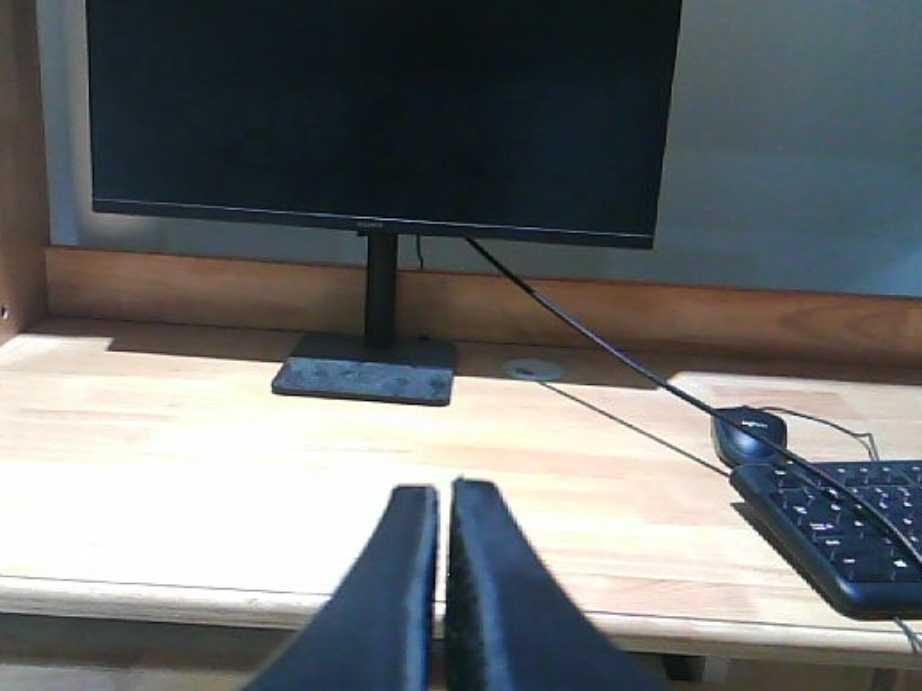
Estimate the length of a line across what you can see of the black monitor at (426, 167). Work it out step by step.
Actual size ≈ 53.3 cm
Edge pixels: (91, 167), (661, 167)
Apparent size = 661 − 91 = 570 px
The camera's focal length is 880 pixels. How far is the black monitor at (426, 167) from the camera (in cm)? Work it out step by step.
Distance = focal length × actual size / apparent size = 880 × 53.3 / 570 = 82.3 cm
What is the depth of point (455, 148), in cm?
82.6
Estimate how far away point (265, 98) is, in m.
0.81
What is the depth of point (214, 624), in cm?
53.2
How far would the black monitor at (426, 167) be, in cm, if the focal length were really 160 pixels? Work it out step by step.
Distance = focal length × actual size / apparent size = 160 × 53.3 / 570 = 15.0 cm
